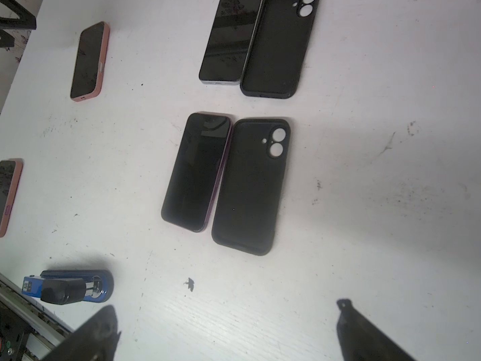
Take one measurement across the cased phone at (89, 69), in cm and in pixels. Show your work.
Physical span: about 15.5 cm
Edge pixels: (84, 100), (97, 22)
Span in the image = sqrt((97 - 84)^2 + (100 - 22)^2) = 79 px
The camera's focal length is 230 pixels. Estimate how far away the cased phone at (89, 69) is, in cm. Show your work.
Distance = focal length * physical span / span in the image = 230 * 15.5 / 79 = 45.1 cm
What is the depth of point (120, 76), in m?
0.413
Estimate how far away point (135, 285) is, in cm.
31.3
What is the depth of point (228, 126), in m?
0.296
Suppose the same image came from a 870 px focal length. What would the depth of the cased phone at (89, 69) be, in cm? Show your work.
Distance = focal length * physical span / span in the image = 870 * 15.5 / 79 = 170.7 cm
